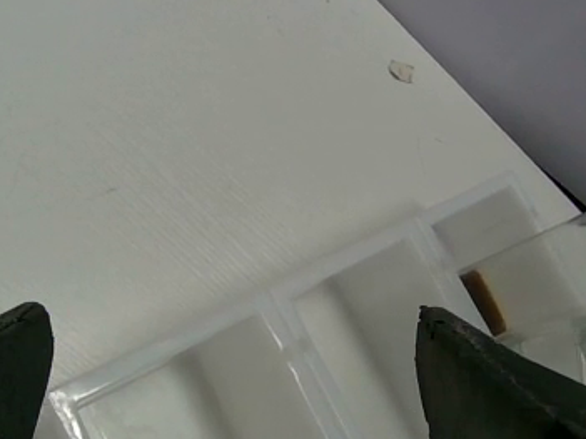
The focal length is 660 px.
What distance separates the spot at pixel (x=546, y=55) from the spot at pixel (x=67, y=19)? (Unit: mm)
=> 417 millimetres
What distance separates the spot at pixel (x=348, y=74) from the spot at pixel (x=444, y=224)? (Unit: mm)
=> 178 millimetres
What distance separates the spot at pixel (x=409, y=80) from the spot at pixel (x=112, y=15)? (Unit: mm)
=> 268 millimetres
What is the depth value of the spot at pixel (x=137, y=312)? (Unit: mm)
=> 367 millimetres
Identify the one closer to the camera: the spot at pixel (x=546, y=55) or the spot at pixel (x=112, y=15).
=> The spot at pixel (x=112, y=15)
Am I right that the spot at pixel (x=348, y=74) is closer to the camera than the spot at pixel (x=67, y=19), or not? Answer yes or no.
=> No
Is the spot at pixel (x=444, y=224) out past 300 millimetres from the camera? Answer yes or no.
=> Yes
